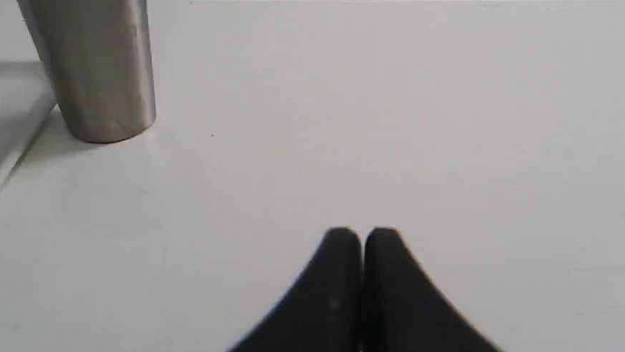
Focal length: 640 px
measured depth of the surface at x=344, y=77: 0.553 m.
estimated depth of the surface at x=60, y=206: 0.414 m.
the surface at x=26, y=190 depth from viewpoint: 0.428 m.
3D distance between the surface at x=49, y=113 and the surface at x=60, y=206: 0.119 m.
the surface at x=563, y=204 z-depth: 0.415 m.
